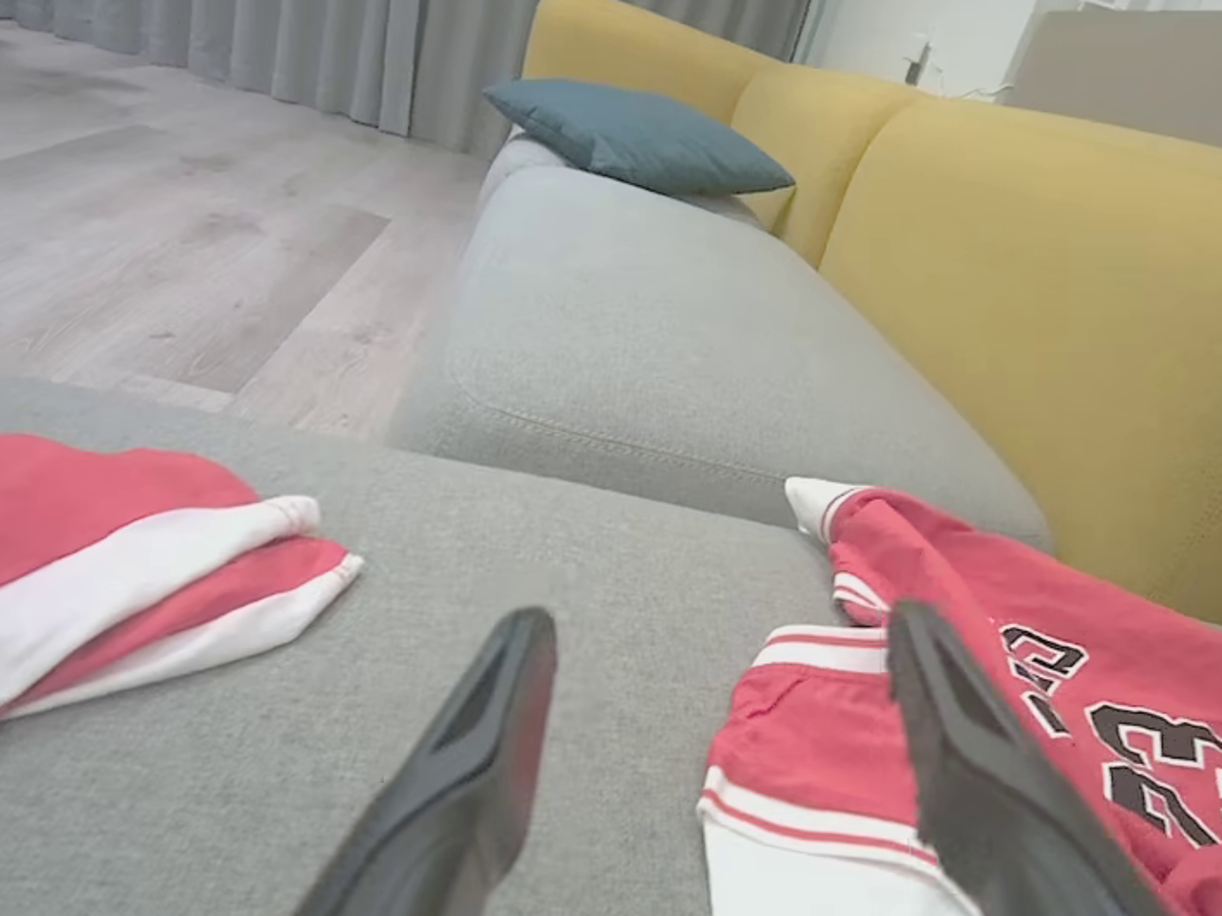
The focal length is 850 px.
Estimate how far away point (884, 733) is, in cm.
29.1
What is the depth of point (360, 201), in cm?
226.0
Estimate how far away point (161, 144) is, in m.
2.138
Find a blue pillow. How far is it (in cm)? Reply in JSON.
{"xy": [635, 137], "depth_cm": 156.1}
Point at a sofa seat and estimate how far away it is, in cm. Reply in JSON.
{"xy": [657, 367], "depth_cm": 67.6}
